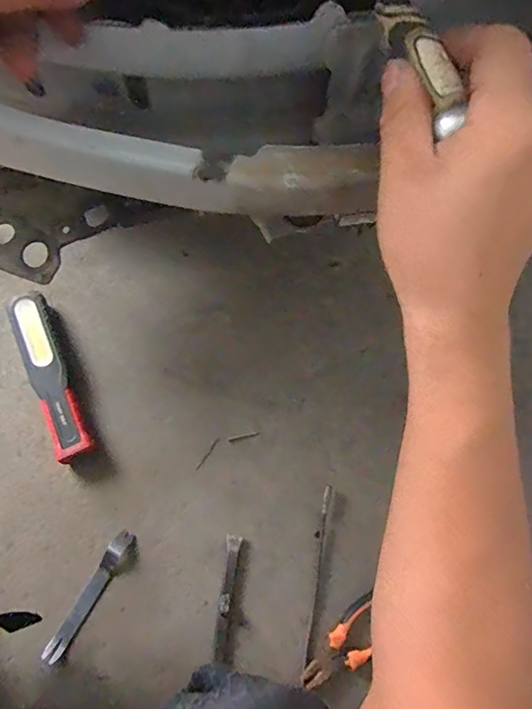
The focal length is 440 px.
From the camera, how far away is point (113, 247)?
790mm

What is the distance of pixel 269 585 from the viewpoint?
61.9cm

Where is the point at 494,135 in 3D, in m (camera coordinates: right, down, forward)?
(0.085, -0.082, 0.164)

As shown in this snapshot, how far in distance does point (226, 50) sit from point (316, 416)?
1.736ft

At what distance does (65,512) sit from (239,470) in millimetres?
262

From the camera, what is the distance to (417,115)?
0.624ft

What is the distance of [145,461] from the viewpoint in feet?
2.229

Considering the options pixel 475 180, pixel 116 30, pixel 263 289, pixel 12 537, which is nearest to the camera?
pixel 475 180

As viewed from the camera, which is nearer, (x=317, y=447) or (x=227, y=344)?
(x=317, y=447)

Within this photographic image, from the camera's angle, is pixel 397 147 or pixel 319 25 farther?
pixel 319 25

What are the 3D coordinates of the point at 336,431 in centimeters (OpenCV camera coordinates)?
(11.0, 11.9, 68.4)

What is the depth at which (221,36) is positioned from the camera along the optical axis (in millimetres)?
254

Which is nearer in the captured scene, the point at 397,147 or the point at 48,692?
the point at 397,147

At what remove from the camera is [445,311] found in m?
0.188

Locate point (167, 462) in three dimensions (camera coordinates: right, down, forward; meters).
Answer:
(-0.153, 0.167, 0.682)

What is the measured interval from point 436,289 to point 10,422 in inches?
27.66

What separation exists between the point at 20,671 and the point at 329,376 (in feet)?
1.915

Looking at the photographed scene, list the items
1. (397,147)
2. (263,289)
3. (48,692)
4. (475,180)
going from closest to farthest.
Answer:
(475,180) → (397,147) → (48,692) → (263,289)

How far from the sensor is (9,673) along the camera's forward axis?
0.567m

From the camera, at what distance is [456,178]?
0.570ft

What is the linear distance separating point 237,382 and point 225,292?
161 mm

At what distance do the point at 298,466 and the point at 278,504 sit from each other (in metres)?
0.063

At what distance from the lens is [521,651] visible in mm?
211
